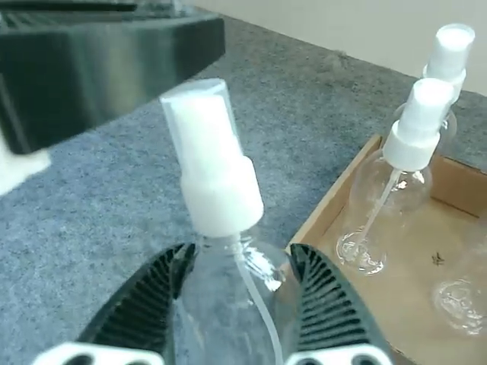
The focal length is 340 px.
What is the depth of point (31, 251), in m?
0.254
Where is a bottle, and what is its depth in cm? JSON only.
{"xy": [391, 186], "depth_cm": 18.4}
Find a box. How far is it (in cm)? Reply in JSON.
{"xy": [396, 294], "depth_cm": 23.0}
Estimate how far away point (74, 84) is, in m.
0.067
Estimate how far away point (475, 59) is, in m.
0.360
